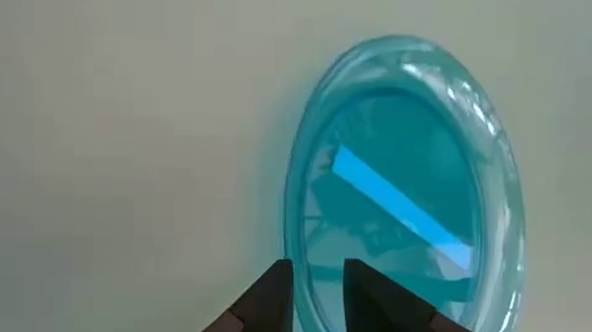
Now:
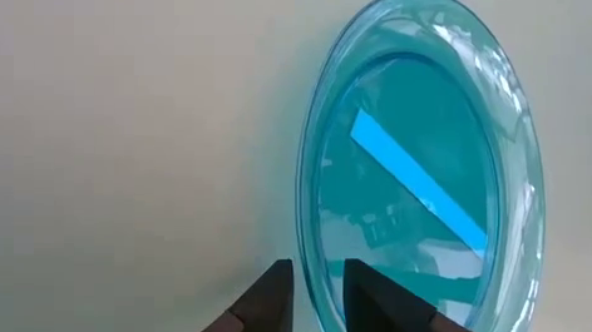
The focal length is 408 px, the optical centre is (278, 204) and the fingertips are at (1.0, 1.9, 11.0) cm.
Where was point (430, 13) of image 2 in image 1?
[403, 55]
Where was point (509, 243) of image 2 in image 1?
[491, 258]
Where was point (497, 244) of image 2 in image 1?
[481, 258]
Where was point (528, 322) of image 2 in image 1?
[511, 331]
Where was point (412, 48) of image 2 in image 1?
[387, 84]
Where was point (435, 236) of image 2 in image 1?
[426, 249]
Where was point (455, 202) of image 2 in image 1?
[437, 222]
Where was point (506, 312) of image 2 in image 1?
[488, 322]
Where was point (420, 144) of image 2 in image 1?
[401, 171]
